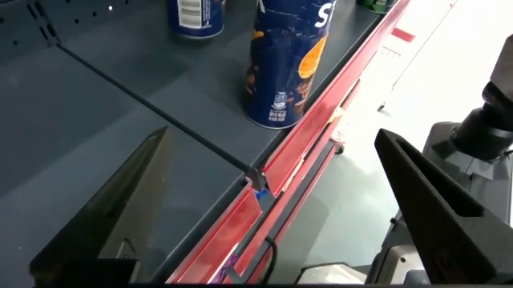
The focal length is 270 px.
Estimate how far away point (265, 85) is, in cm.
24.0
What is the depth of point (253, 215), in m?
0.256
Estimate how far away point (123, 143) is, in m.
0.242
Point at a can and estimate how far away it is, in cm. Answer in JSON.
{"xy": [292, 21], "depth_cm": 20.1}
